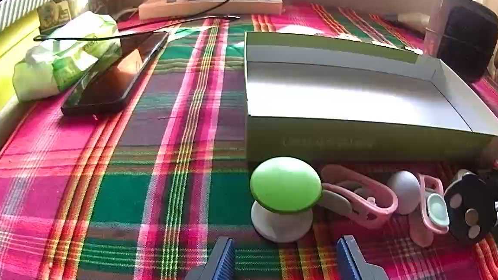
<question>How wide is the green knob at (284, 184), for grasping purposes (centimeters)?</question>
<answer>roughly 3.3 cm</answer>
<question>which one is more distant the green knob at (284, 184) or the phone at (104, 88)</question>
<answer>The phone is the farther one.</answer>
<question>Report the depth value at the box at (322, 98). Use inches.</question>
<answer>I'd estimate 8.9 in.</answer>
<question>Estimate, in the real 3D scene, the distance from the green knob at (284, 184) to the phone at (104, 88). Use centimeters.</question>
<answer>Around 20.4 cm, point to point.</answer>
